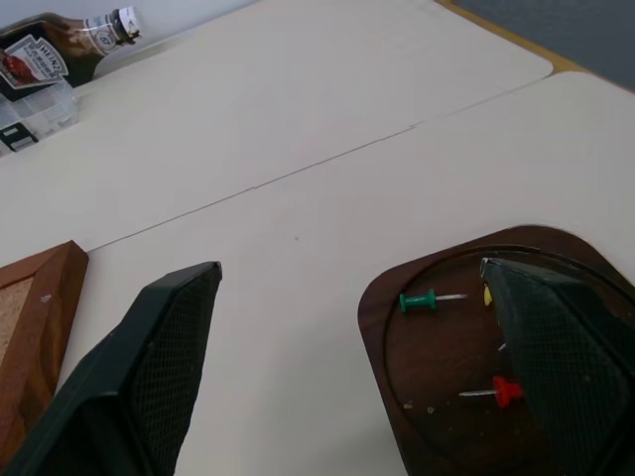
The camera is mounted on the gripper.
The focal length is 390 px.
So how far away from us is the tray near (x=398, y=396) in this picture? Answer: 14.3 cm
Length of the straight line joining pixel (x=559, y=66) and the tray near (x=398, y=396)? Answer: 25.7 cm
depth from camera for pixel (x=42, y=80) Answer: 48.7 cm
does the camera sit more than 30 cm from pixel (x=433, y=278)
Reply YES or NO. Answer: NO
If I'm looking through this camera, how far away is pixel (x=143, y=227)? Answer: 25.7 cm
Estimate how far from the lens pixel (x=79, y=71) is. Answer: 51.3 cm
